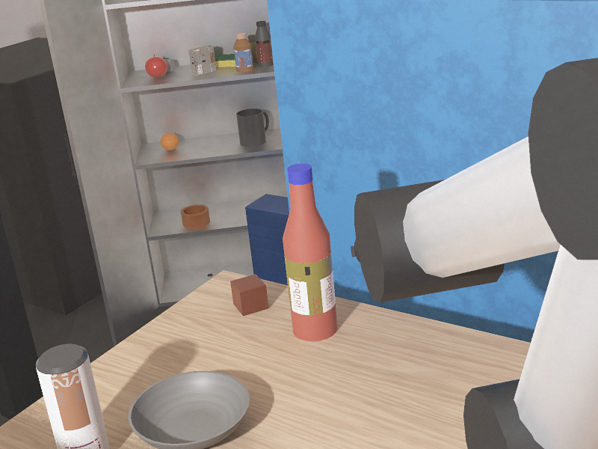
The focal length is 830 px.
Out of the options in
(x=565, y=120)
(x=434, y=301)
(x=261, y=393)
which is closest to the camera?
(x=565, y=120)

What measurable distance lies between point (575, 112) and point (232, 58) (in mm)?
2388

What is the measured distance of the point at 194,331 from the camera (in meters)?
1.136

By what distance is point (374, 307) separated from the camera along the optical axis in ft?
3.779

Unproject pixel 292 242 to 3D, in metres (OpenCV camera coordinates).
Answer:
(-0.008, 0.022, 1.035)

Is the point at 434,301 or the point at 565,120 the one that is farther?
the point at 434,301

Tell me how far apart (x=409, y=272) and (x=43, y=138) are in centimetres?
224.4

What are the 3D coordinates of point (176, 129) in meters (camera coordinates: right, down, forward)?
(-0.429, -0.332, 2.915)

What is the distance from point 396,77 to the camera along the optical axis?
1.229m

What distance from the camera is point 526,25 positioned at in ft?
3.584

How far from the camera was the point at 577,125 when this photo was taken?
413 millimetres

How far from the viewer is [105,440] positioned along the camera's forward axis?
898 mm

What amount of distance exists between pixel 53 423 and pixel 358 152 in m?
0.657

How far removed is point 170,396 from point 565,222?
0.641 meters

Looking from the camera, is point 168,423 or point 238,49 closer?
point 168,423

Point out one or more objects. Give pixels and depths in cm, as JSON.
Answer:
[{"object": "bowl", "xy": [189, 410], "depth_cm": 96.8}, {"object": "cube", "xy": [249, 295], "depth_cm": 115.3}, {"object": "bottle", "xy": [308, 261], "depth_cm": 103.8}]

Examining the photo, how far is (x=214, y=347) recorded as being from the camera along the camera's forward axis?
109.5 centimetres

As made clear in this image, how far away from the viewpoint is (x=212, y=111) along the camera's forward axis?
9.512 feet
